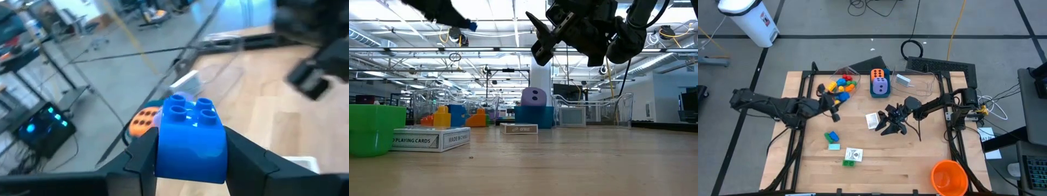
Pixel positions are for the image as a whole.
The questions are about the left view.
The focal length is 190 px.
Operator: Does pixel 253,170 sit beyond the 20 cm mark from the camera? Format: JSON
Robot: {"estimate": false}
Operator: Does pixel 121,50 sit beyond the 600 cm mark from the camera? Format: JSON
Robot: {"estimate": false}
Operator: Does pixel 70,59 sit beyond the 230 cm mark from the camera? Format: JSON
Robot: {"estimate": true}
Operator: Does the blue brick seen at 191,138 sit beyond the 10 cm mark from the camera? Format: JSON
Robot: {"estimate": false}
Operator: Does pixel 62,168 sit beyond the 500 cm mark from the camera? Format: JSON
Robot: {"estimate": false}
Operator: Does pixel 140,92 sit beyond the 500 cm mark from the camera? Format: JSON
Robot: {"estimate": false}
